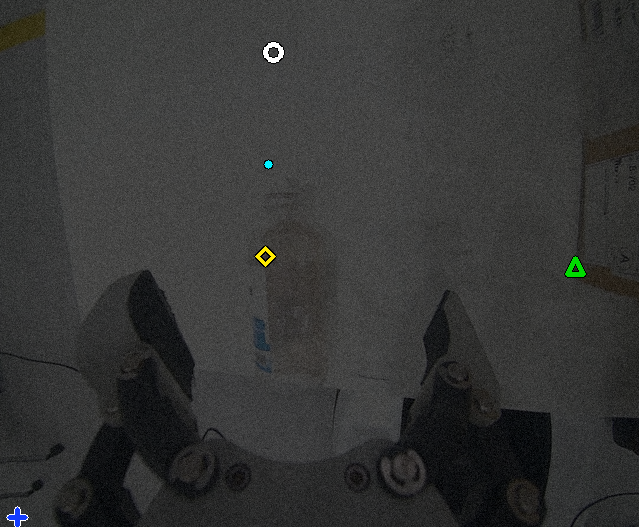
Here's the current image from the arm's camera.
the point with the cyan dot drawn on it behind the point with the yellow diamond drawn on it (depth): 35 mm.
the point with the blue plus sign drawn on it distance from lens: 1442 mm.
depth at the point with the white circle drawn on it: 241 mm.
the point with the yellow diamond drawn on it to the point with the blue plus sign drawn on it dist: 2920 mm.
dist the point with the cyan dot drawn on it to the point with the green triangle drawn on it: 278 mm.
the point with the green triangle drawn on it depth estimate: 236 mm.
